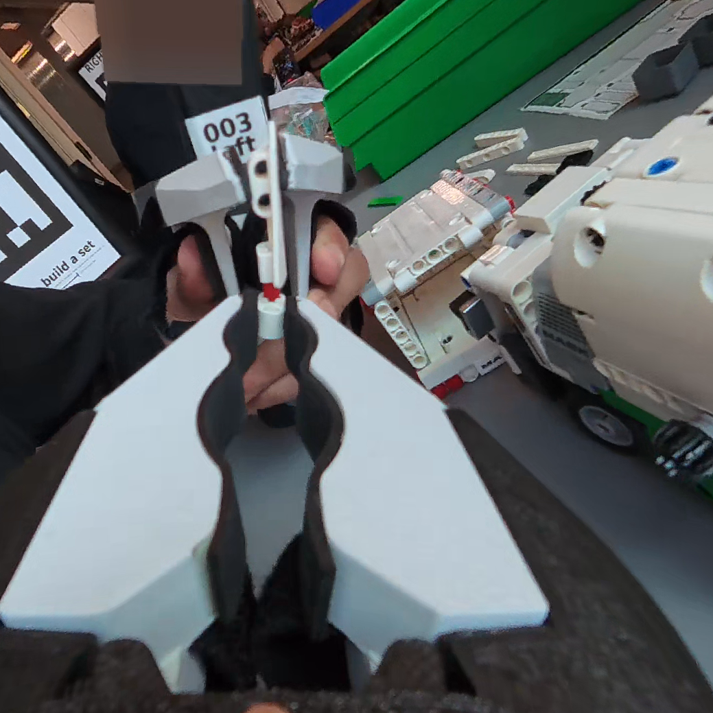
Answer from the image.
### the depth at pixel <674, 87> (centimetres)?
35.2 centimetres.

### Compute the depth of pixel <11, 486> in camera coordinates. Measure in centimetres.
7.3 centimetres.

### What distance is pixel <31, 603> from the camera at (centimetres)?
6.0 centimetres.

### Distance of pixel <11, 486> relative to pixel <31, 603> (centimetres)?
2.1 centimetres.

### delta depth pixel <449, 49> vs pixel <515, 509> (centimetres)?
41.6 centimetres.

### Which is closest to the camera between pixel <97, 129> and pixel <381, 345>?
Pixel <381, 345>.

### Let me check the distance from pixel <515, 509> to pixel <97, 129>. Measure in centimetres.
537.3 centimetres.

